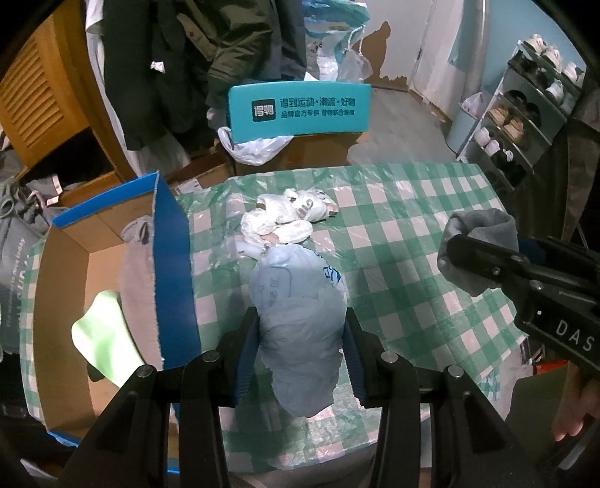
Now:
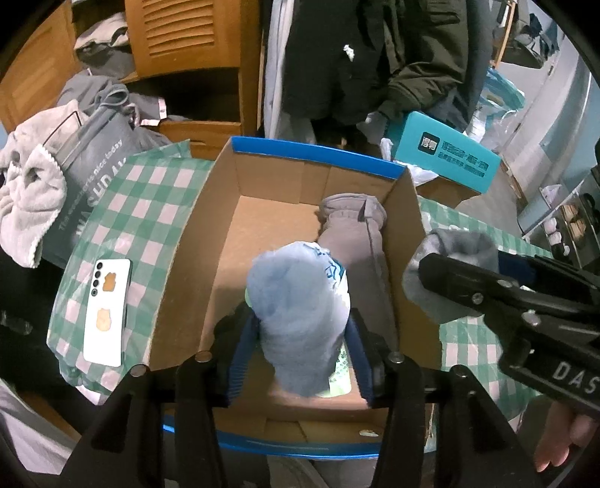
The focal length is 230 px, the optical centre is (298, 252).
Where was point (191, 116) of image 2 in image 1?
[84, 177]
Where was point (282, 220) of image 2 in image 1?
[114, 263]
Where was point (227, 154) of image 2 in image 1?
[54, 233]
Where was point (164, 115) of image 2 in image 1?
[60, 190]
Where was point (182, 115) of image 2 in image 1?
[76, 181]
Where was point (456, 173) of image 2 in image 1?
[315, 124]
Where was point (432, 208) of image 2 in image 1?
[250, 183]
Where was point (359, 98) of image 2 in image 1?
[182, 103]
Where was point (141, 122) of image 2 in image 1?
[46, 203]
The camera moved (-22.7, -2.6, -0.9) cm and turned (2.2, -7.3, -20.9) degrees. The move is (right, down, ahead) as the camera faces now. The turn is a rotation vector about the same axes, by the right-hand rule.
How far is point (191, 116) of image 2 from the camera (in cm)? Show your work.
Same point in image 1: (84, 177)
Lens distortion: too large to triangulate
Estimated depth ≈ 74.6 cm
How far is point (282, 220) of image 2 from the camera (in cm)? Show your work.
Same point in image 1: (114, 263)
Lens distortion: too large to triangulate
Estimated depth ≈ 32.9 cm
